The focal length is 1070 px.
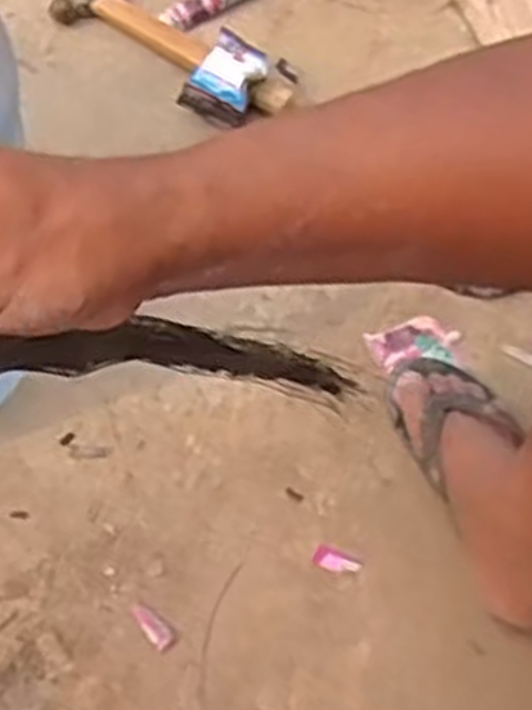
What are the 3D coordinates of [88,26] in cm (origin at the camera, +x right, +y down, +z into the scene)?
(-19.7, -36.5, 116.8)

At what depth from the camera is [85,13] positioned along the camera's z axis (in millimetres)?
1170

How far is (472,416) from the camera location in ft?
3.04

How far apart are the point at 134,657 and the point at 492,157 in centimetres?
61.6

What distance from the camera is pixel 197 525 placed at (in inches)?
35.78

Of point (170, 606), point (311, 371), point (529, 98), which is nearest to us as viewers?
point (529, 98)

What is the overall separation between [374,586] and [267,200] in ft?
2.01

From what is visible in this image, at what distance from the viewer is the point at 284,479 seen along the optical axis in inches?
37.16

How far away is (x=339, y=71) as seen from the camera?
119.2 centimetres

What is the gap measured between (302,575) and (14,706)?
0.25m

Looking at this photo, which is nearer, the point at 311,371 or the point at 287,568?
the point at 311,371

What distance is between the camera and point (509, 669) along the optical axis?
87.2cm

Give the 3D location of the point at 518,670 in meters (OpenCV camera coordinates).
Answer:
(0.200, 0.249, 0.872)

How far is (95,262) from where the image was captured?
33.1 cm

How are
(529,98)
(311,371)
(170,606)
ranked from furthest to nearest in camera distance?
(170,606) → (311,371) → (529,98)

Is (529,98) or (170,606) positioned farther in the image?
(170,606)

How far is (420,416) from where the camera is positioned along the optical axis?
95.6 cm

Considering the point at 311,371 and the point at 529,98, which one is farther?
the point at 311,371

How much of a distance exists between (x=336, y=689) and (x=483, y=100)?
615mm

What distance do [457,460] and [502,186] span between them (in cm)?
55.7

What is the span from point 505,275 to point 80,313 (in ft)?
0.49

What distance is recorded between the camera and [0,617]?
2.815ft

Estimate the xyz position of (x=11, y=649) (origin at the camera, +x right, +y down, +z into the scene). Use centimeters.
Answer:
(-20.0, 23.0, 84.6)
